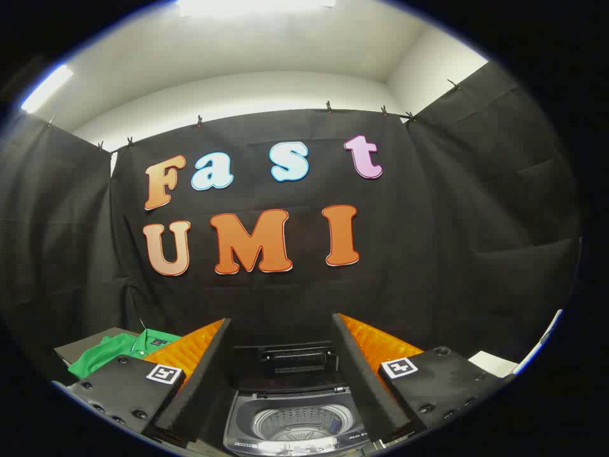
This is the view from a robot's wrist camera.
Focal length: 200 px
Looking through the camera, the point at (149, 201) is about 846 millimetres away.
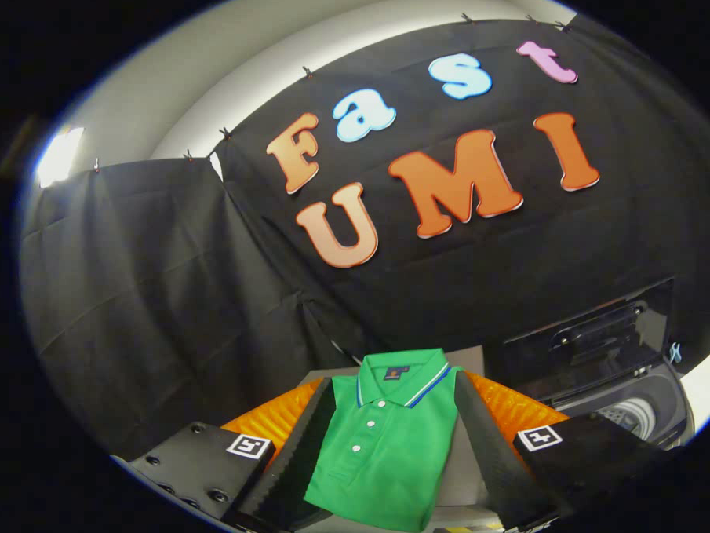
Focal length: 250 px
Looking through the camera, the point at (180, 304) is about 687 millimetres away.
